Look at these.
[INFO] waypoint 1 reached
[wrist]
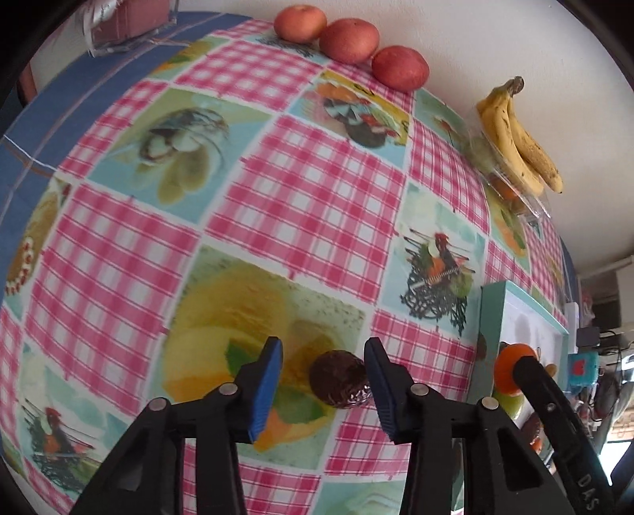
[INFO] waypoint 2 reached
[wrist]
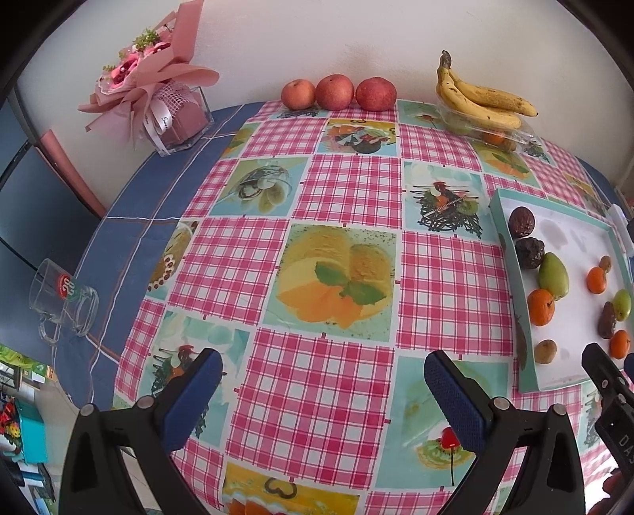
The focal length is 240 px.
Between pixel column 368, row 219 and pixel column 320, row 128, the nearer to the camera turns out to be pixel column 368, row 219.
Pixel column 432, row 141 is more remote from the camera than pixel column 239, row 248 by 0.046 m.
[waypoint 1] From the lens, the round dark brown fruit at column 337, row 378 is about 0.118 m away.
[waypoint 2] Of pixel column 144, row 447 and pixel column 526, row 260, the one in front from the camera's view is pixel column 144, row 447.
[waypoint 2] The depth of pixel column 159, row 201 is 0.326 m.
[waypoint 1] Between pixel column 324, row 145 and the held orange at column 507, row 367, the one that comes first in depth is the held orange at column 507, row 367.
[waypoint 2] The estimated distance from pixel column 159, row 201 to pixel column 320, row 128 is 0.293 m.
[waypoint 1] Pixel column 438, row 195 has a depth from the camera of 0.203 m.
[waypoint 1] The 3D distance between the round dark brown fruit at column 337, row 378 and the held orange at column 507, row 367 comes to 0.105 m.
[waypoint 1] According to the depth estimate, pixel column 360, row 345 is 0.151 m from the camera.
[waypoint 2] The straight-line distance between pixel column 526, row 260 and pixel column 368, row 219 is 0.180 m.
